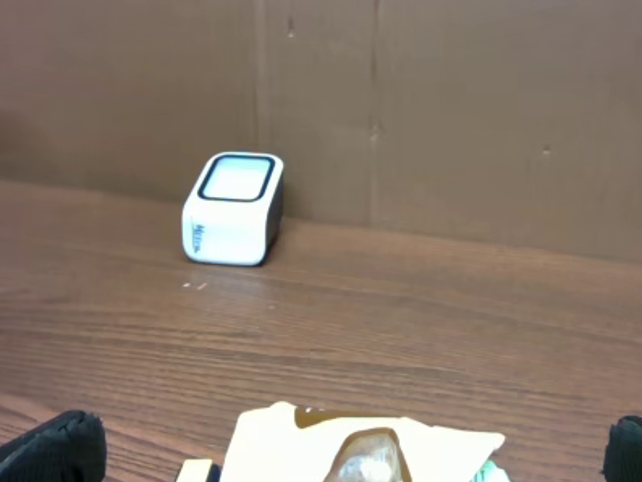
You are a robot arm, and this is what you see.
- Range to pixel (199, 157), in millimetres? Roughly is fine. Reply in plain English.
- 698 mm.
- How far from the camera would you say pixel (392, 241) is, in millimetres? Roughly is fine. Reply in plain English.
- About 603 mm.
- depth check: pixel (233, 287) vs pixel (204, 393), which is farther
Reply in plain English.
- It's pixel (233, 287).
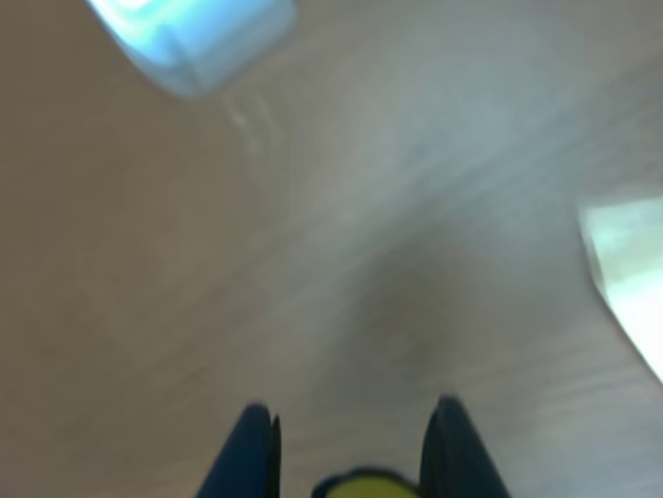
- Range to pixel (461, 102), in millimetres? Roughly is fine. Reply in plain English.
- 308 mm.
- How far from the camera would you say pixel (160, 104) is, in millimetres? Roughly is fine. Reply in plain English.
- About 341 mm.
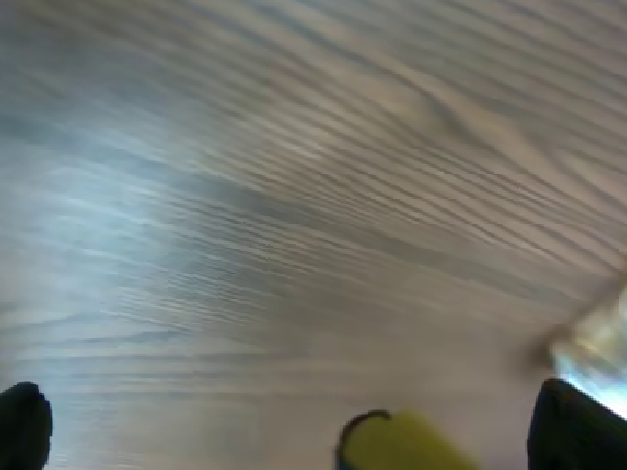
- Range to pixel (176, 303), in millimetres? Roughly is fine. Reply in plain English.
- 241 mm.
- How far from the camera would you say pixel (83, 401) is, in millimetres? Roughly is fine. Reply in plain English.
- About 270 mm.
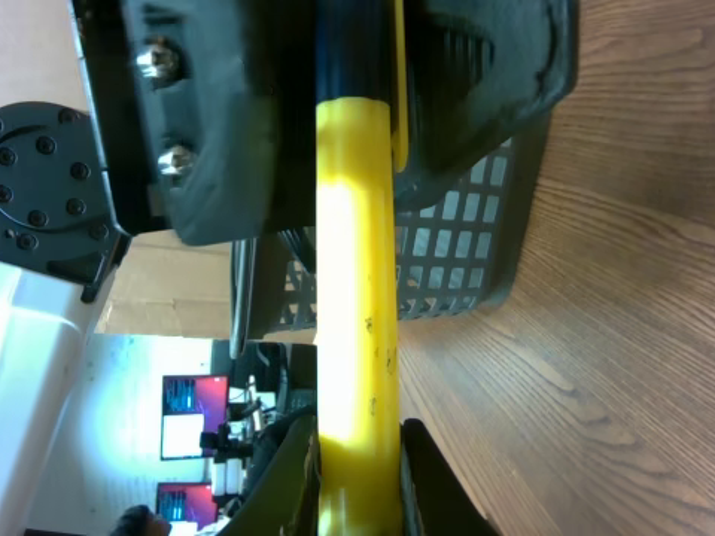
- Range to pixel (166, 466), in millimetres? Roughly is fine. Reply in plain English.
- 3442 mm.
- How far from the camera would you say pixel (70, 478) is, in millimetres? Roughly is fine. Reply in plain English.
- About 3453 mm.
